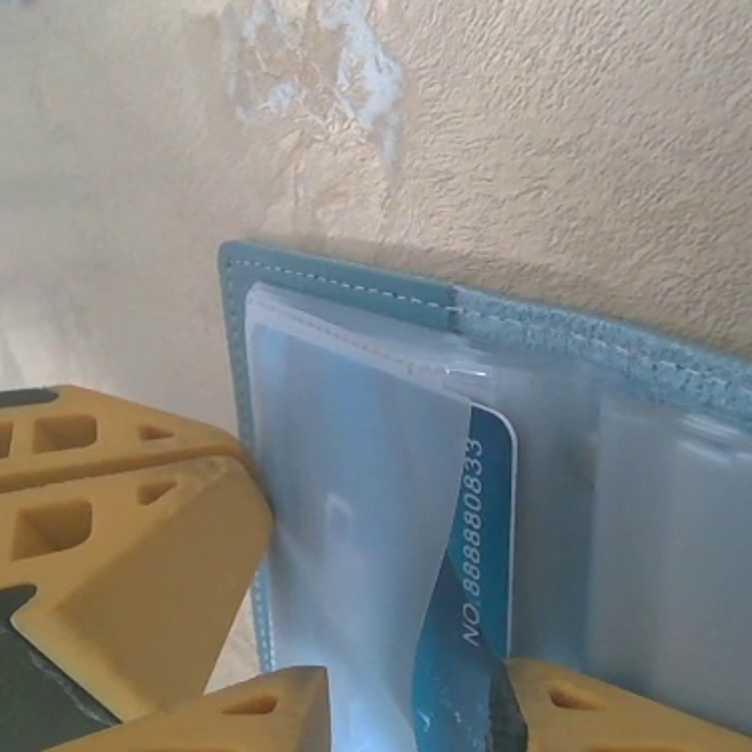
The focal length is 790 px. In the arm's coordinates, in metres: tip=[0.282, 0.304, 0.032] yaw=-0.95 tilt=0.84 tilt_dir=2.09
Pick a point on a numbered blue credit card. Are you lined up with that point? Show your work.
Numbered blue credit card: pixel (476, 580)
Going straight down, the gripper lands at: (461, 670)
Error right in the image ≈ 0.001 m
Error up in the image ≈ 0.014 m
Image right, in the arm's axes = (cos(yaw), sin(yaw)) = (cos(-0.95), sin(-0.95)) = (0.582, -0.813)
Image up, in the arm's axes = (-sin(yaw), cos(yaw)) = (0.813, 0.582)
Move = error right × image right + error up × image up = 0.001 × (0.582, -0.813) + 0.014 × (0.813, 0.582) = (0.012, 0.007) m
New position = tip + move = (0.282, 0.304) + (0.012, 0.007) = (0.294, 0.311) m
Distance to move = √(0.012² + 0.007²) = 0.014 m
Lined up (within 0.02 m)? 0.014 < 0.02, so yes
